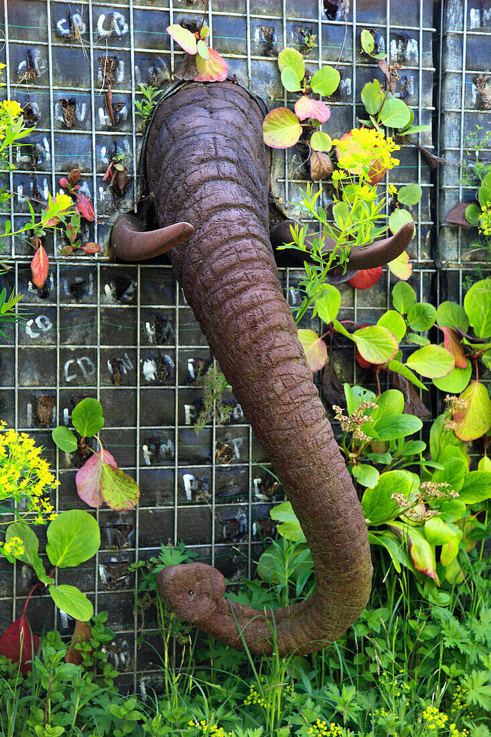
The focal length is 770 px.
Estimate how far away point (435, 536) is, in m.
1.913
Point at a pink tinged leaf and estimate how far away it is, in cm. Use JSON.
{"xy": [93, 478], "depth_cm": 190.6}
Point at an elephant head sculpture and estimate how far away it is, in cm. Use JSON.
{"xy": [254, 356], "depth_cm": 143.3}
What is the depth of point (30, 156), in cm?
192.5
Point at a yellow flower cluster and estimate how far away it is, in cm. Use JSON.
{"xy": [366, 152], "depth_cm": 160.5}
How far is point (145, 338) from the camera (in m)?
2.012
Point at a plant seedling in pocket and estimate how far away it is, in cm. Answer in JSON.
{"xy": [99, 464], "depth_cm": 191.8}
